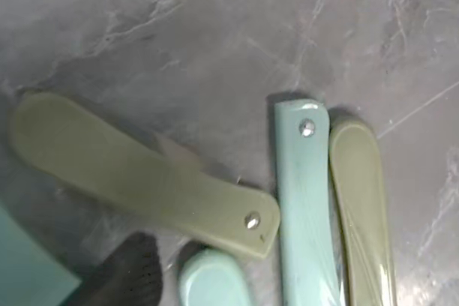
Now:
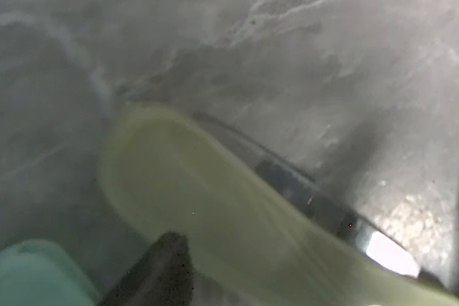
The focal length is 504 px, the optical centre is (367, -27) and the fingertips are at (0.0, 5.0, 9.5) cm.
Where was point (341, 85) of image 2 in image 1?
[173, 70]
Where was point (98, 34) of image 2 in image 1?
[4, 59]
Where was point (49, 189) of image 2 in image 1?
out of view
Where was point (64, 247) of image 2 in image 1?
out of view
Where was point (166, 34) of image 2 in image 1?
[49, 53]
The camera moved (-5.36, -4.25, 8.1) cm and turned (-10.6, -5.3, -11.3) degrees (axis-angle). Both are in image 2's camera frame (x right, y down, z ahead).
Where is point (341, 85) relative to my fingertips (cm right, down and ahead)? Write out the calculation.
Same point in image 1: (173, 70)
Lens distortion: small
Corrected for the turn = (173, 70) rotated by (10.6, 5.3, 11.3) degrees = (221, -59)
Parallax in y = -59 - 85 = -144 px
Pixels from centre = -59 - (-27) = -32 px
Depth = (focal length * move down - pixels from centre * move ahead) / parallax = (504 * (-4.25) - (-32) * 8.1) / (-144) = (-2142 - (-259.2)) / (-144) = -1882.8 / (-144) = 13.1 cm
Right of the camera: about -0.7 cm
Down from the camera: about 2.7 cm
Offset = (right, down, depth) - fingertips = (-0.7, 2.7, 13.1) - (0.0, 5.0, 9.5) = (-0.7, -2.3, 3.6) cm
Would the fingertips close on that exact spot? no
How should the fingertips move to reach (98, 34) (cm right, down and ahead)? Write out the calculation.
Same point in image 1: (4, 59)
Lens distortion: small
Corrected for the turn = (4, 59) rotated by (10.6, 5.3, 11.3) degrees = (71, -101)
Parallax in y = -101 - 34 = -135 px
Pixels from centre = -101 - (-27) = -74 px
Depth = (focal length * move down - pixels from centre * move ahead) / parallax = (504 * (-4.25) - (-74) * 8.1) / (-135) = (-2142 - (-599.4)) / (-135) = -1542.6 / (-135) = 11.4 cm
Right of the camera = (x - centre x) * depth / focal length = (98 - 367) * 11.4 / 504 = -6.1 cm
Down from the camera = (y - centre y) * depth / focal length = (34 - (-27)) * 11.4 / 504 = 1.4 cm
Offset = (right, down, depth) - fingertips = (-6.1, 1.4, 11.4) - (0.0, 5.0, 9.5) = (-6.1, -3.6, 1.9) cm
Would the fingertips close on that exact spot? no
